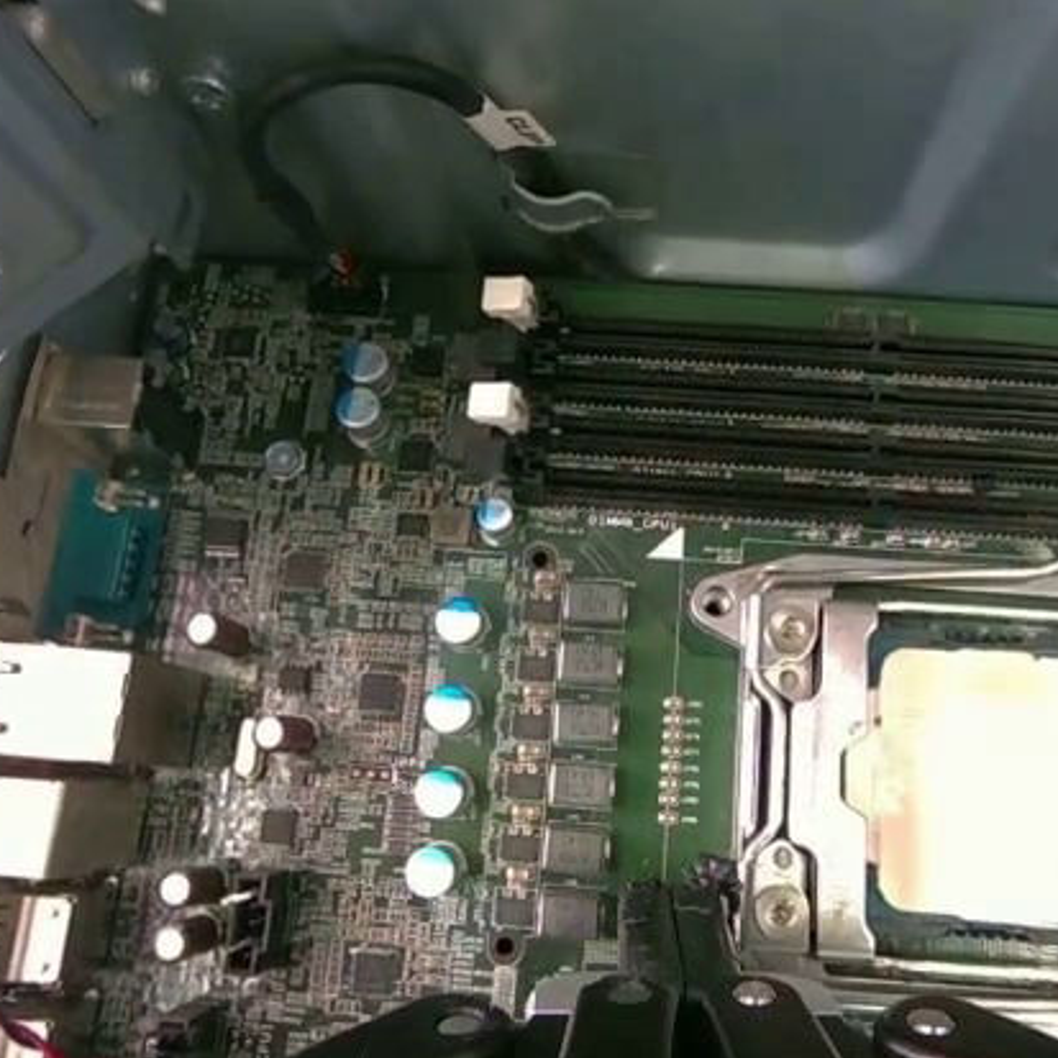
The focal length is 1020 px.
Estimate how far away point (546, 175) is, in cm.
17.5
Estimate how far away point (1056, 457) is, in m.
0.188
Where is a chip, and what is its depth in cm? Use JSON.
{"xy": [575, 849], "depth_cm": 16.8}
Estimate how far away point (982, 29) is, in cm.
13.5
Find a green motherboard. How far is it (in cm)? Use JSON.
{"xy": [336, 559], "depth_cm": 18.8}
